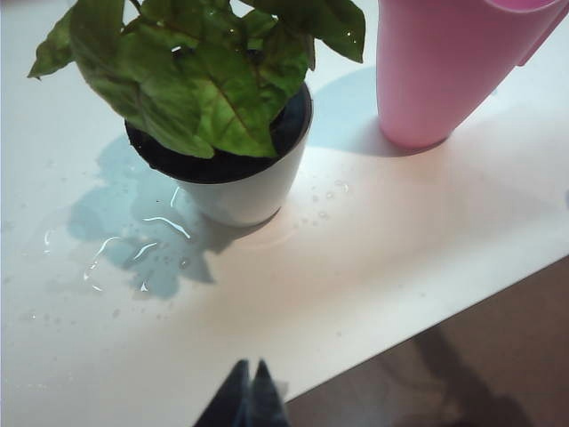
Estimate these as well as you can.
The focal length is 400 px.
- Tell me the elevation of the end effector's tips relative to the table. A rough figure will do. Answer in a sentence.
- The tips are 26 centimetres up.
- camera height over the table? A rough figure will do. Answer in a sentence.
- The camera is at 36 centimetres.
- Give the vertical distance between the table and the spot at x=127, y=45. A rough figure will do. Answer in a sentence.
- It's 25 centimetres up.
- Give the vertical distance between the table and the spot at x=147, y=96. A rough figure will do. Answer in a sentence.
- It's 24 centimetres up.
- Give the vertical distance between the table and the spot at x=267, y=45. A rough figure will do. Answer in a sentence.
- Its height is 21 centimetres.
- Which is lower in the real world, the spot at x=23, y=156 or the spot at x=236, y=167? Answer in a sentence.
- It's the spot at x=23, y=156.
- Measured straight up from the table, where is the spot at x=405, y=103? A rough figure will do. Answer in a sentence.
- Its height is 8 centimetres.
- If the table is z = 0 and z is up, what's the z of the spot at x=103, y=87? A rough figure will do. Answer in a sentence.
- Its height is 23 centimetres.
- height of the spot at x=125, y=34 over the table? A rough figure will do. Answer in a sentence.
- Its height is 25 centimetres.
